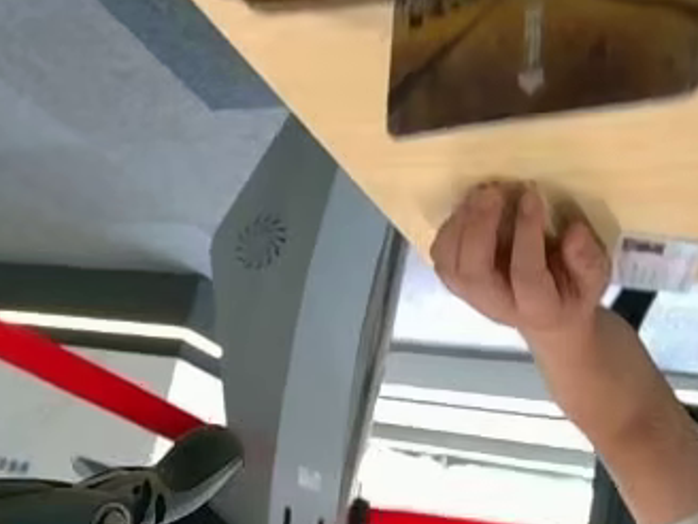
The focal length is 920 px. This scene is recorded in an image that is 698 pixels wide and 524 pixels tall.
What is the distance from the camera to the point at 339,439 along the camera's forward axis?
144.3 centimetres

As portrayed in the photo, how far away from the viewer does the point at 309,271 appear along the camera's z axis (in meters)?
1.365

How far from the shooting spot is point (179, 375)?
3.285 m

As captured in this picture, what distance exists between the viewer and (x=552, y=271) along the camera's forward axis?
0.572 metres

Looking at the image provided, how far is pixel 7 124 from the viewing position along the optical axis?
98.62 inches

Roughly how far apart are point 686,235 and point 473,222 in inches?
5.23

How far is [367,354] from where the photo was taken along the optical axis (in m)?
1.595

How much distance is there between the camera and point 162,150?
243.4cm

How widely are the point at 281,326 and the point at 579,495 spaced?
2.715 metres

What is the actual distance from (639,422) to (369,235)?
30.69 inches

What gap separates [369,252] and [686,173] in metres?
1.040

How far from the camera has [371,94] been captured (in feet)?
1.608

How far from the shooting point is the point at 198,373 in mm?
3267

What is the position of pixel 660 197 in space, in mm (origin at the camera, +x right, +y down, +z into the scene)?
(176, -35, 528)

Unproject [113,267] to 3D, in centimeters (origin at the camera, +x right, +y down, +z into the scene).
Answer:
(-90.0, 2.6, 350.4)

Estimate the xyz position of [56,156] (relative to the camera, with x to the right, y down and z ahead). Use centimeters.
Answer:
(-83.4, -29.5, 263.4)
